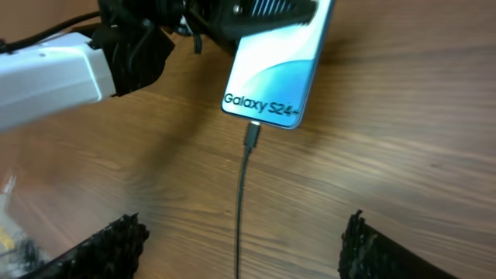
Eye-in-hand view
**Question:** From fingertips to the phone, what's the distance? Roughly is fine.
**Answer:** 16cm

